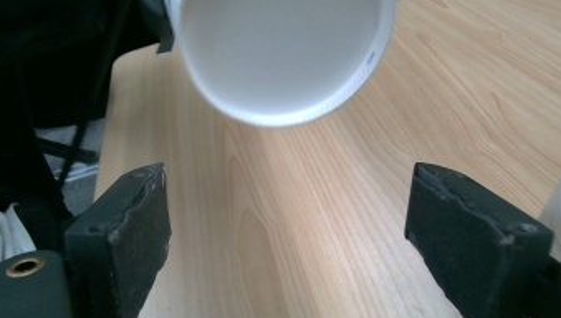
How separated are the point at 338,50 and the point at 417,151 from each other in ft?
0.62

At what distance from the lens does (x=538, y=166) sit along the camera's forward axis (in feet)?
0.84

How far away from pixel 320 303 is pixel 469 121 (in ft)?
0.63

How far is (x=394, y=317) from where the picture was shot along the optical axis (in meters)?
0.20

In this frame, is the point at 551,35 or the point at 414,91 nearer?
the point at 414,91

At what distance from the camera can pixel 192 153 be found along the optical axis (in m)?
0.32

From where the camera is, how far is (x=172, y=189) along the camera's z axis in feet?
0.97

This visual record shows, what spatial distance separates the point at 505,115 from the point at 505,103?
0.047 ft

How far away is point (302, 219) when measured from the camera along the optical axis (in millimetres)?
256

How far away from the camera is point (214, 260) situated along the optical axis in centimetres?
24.3

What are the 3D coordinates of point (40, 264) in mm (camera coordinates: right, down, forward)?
(-43, 19, 61)

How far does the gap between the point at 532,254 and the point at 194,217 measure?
234 mm

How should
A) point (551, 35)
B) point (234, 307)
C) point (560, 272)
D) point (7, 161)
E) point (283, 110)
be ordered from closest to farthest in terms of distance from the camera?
point (560, 272), point (283, 110), point (234, 307), point (551, 35), point (7, 161)

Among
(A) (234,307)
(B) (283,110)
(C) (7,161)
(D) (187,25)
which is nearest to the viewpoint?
(D) (187,25)

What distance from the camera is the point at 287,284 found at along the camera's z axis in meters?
0.22

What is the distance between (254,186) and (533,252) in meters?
0.23

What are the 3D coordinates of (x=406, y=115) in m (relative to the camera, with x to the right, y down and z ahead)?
(0.106, -0.037, 0.312)

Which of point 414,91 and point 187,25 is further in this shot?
point 414,91

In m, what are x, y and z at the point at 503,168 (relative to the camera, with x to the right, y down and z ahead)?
(0.156, 0.007, 0.261)

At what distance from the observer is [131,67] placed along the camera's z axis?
0.45 m

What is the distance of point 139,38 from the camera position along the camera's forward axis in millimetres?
506

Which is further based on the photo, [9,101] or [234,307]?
[9,101]

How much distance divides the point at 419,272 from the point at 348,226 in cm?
5.2
